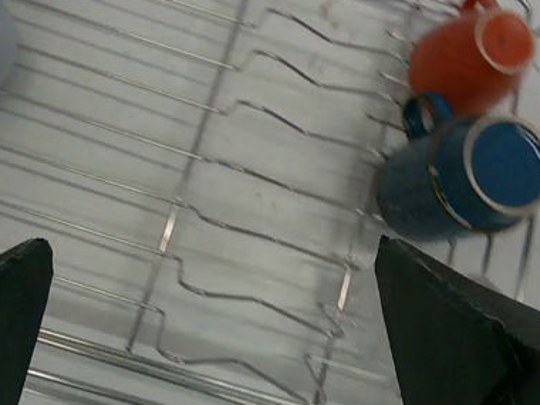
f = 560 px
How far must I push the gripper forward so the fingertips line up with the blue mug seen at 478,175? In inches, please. About 3.7 inches
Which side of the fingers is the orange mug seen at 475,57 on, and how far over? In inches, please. 5.5 inches to the right
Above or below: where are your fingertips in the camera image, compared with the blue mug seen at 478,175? Below
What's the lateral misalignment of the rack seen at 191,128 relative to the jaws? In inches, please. 0.8 inches to the left
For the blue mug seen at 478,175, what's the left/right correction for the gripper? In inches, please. 4.7 inches to the right
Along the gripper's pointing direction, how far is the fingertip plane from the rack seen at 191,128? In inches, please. About 7.2 inches
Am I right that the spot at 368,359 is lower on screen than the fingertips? Yes
